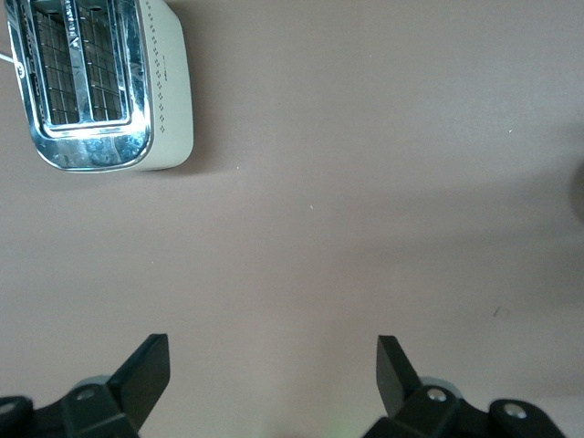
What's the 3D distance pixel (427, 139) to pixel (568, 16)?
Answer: In the real scene, pixel (427, 139) and pixel (568, 16) are separated by 27.2 cm, point to point.
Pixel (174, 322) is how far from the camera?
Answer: The camera is separated from pixel (174, 322) by 63.3 cm.
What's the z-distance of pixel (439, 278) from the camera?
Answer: The camera sees pixel (439, 278) at a depth of 60.5 cm.
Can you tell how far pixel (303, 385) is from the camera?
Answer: Along the camera's viewing axis, pixel (303, 385) is 64.4 cm out.
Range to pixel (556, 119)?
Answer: The distance from the camera to pixel (556, 119) is 56.1 cm.
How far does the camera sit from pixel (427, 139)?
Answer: In camera coordinates, pixel (427, 139) has a depth of 57.2 cm.
